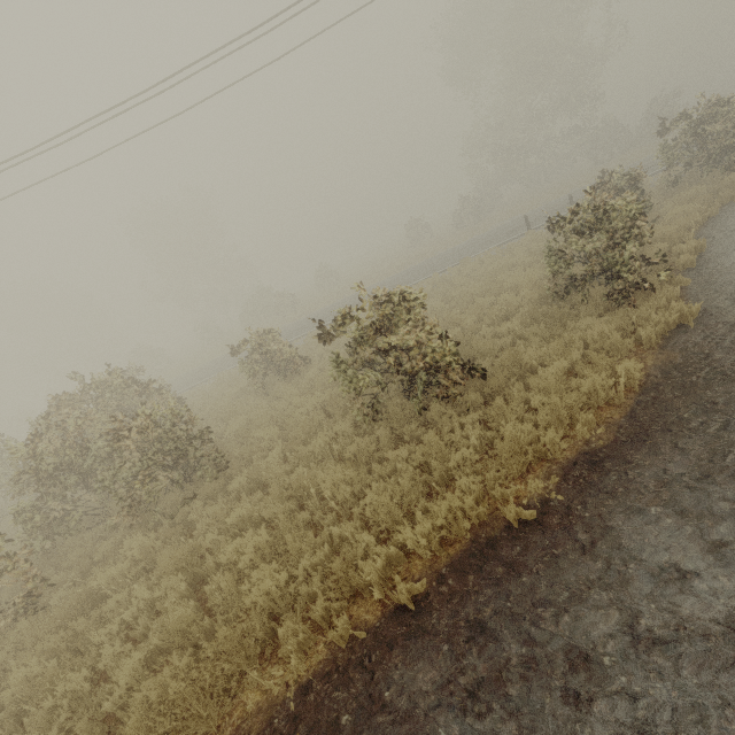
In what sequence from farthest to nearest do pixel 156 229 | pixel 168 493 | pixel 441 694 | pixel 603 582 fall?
1. pixel 156 229
2. pixel 168 493
3. pixel 603 582
4. pixel 441 694

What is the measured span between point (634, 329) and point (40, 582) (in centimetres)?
1289

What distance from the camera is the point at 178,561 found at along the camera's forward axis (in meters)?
6.13

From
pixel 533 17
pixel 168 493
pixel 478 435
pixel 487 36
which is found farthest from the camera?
pixel 487 36

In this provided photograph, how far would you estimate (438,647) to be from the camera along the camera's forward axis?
12.5 feet

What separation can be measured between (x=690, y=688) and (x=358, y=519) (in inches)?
151

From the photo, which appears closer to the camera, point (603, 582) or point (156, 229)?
point (603, 582)

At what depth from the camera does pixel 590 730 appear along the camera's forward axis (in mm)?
2859

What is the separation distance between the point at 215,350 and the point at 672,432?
1341 inches

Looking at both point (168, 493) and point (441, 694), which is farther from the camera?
point (168, 493)

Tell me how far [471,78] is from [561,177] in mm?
13404

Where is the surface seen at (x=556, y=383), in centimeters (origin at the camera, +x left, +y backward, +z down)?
(-344, -669, 28)

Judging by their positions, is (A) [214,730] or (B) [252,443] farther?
(B) [252,443]

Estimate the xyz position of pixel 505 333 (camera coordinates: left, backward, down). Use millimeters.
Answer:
(-3519, -9344, -861)

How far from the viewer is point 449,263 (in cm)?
2156

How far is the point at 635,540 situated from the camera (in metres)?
3.94
